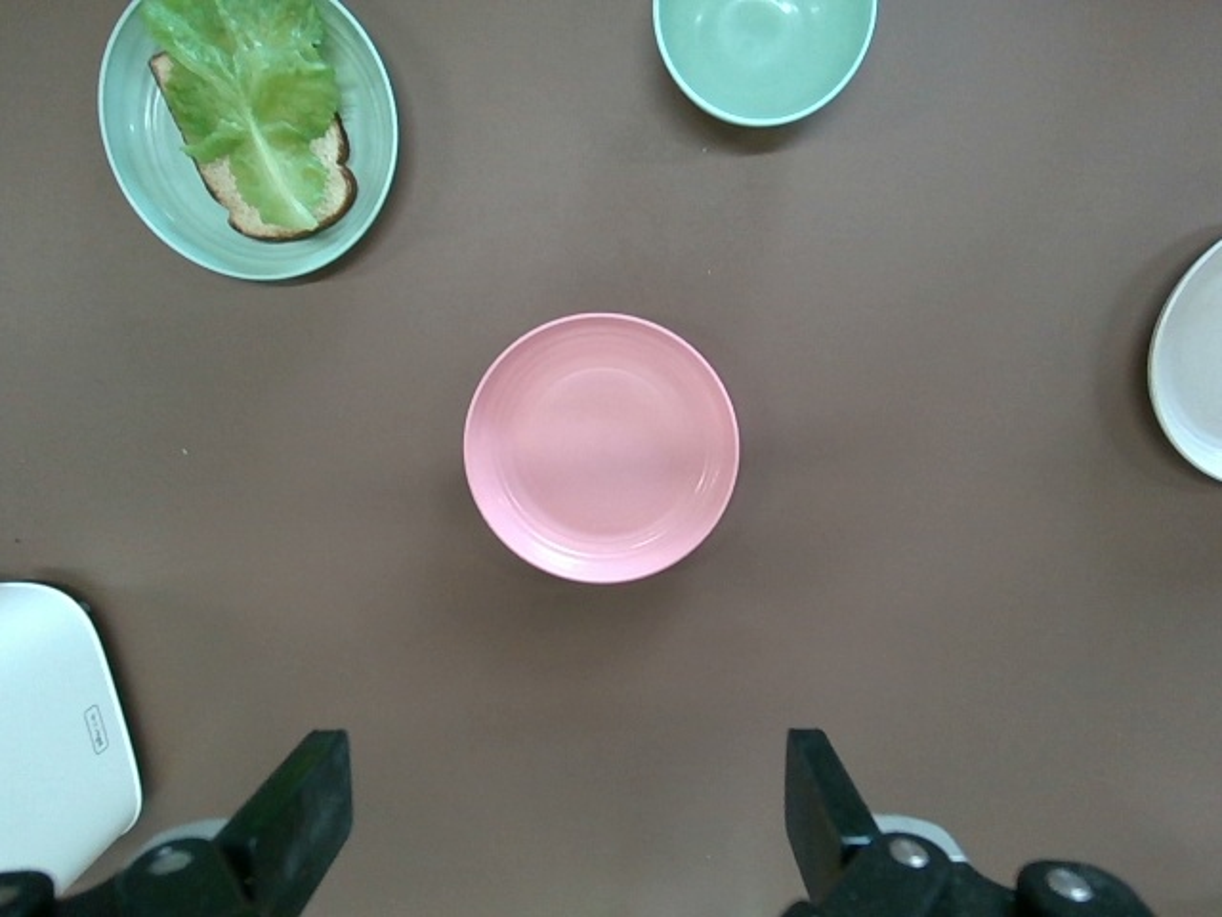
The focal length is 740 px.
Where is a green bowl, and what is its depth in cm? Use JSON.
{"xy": [757, 62], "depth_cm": 49.1}
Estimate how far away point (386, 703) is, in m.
0.606
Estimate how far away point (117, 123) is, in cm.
50.1
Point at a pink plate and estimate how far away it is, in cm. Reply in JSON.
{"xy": [600, 447], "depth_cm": 55.6}
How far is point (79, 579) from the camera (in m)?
0.588
